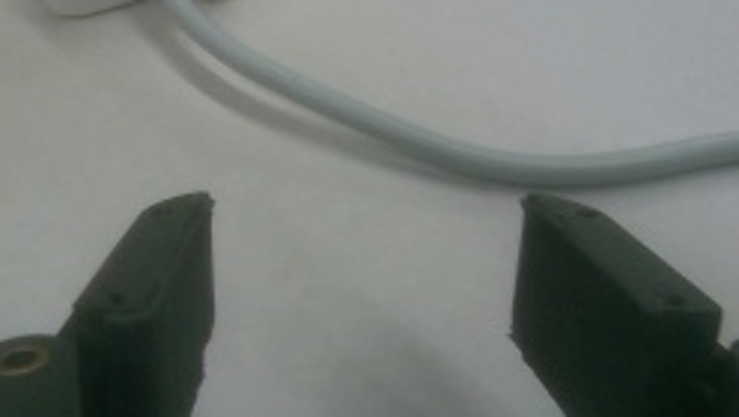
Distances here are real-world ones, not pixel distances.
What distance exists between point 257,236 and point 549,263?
0.078 meters

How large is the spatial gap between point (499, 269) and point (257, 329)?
0.055 m

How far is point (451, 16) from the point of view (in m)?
0.195

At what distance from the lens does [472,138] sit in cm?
16.9

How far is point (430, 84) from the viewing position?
0.179 m

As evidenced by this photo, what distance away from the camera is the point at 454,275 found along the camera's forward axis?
146mm

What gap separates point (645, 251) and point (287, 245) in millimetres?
85

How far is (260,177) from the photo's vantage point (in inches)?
6.27

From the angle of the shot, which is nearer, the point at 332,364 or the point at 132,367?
the point at 132,367

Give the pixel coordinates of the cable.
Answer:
(511, 168)

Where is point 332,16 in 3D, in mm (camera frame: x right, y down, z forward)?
(-11, -58, 194)

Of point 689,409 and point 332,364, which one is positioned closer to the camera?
point 689,409

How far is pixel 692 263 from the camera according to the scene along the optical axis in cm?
15.0

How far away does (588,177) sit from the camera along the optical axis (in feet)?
0.518

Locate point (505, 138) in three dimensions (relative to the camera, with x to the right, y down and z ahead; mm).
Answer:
(34, -18, 169)

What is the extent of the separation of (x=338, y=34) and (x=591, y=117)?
0.074 metres

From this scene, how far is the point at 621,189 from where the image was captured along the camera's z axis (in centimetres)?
16.0

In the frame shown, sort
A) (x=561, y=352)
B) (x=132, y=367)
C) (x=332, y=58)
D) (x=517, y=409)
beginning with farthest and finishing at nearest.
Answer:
(x=332, y=58) → (x=517, y=409) → (x=561, y=352) → (x=132, y=367)
